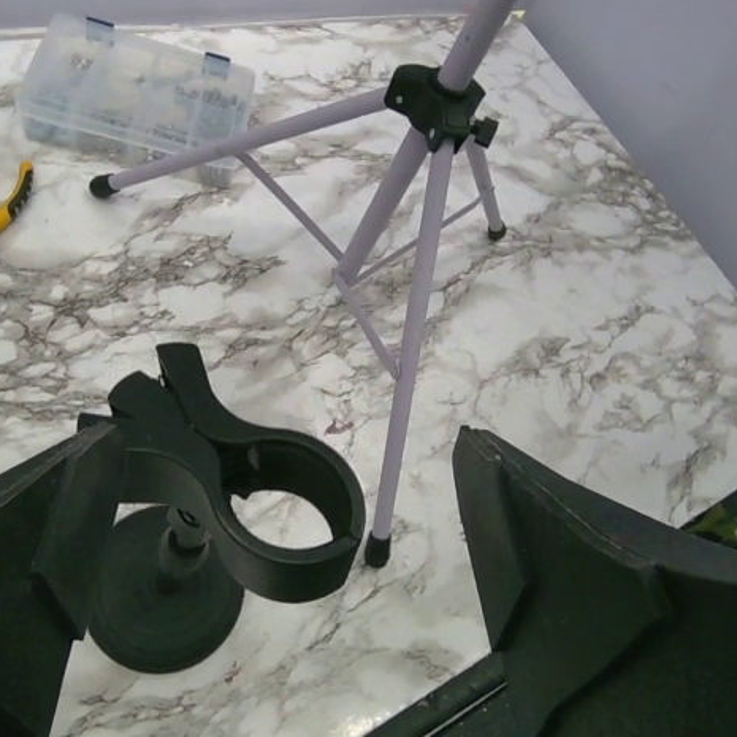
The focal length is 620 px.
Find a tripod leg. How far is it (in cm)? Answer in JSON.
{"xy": [379, 542], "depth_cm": 46.4}
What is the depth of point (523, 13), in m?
0.953
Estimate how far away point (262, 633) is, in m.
0.435
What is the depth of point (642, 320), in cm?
69.5
